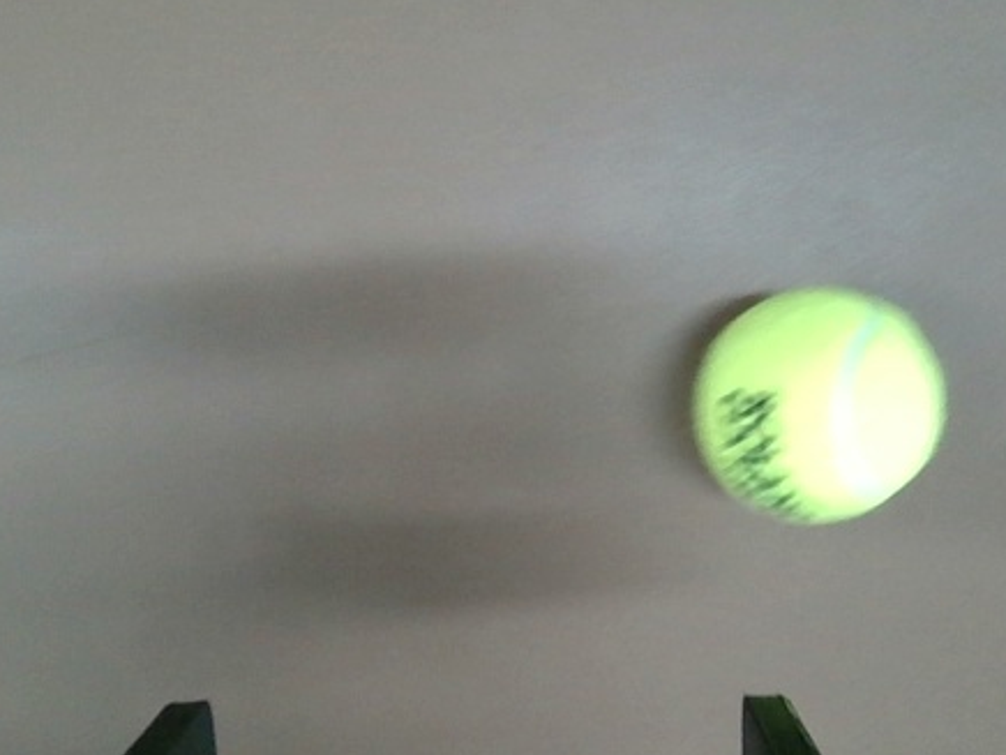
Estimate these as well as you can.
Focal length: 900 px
Question: Would you mind estimating how wide the yellow-green ball is?
Answer: I'd put it at 0.075 m.

